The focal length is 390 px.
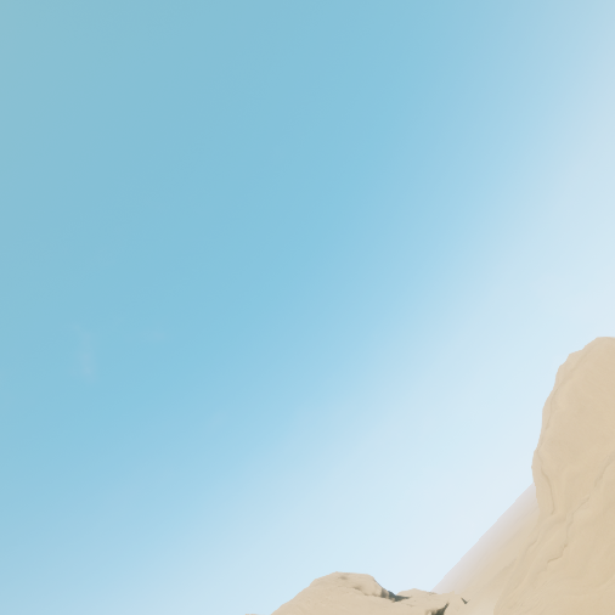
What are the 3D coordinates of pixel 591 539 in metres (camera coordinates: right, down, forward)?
(10.68, 8.75, 13.71)

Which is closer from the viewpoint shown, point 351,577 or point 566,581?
point 566,581

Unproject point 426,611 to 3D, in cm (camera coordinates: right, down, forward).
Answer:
(1714, 4403, 5218)

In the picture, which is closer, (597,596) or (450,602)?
(597,596)

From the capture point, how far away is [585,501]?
48.9 ft

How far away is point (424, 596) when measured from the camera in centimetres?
6275

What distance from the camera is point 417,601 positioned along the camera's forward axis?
56.1 metres

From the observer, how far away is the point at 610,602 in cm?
1132

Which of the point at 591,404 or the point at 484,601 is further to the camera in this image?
the point at 484,601

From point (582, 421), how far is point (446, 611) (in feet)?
175

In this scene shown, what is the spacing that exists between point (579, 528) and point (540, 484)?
3.35 metres

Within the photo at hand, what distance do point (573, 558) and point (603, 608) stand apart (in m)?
2.79

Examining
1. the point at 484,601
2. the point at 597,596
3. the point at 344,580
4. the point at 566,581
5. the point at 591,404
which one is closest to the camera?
the point at 597,596

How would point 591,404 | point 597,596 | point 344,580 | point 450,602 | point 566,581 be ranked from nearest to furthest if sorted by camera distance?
point 597,596 → point 566,581 → point 591,404 → point 450,602 → point 344,580

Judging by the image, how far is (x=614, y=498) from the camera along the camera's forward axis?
13.5 m

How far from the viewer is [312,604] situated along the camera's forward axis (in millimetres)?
61790

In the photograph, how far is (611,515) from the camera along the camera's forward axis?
43.5 ft

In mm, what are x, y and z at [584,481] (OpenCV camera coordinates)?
(11776, 7476, 15721)

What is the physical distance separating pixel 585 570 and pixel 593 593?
3.90 ft

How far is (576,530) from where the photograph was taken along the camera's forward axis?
14517 millimetres

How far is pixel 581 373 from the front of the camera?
17.4 meters

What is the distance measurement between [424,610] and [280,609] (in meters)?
26.9

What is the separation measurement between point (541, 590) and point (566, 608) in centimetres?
211
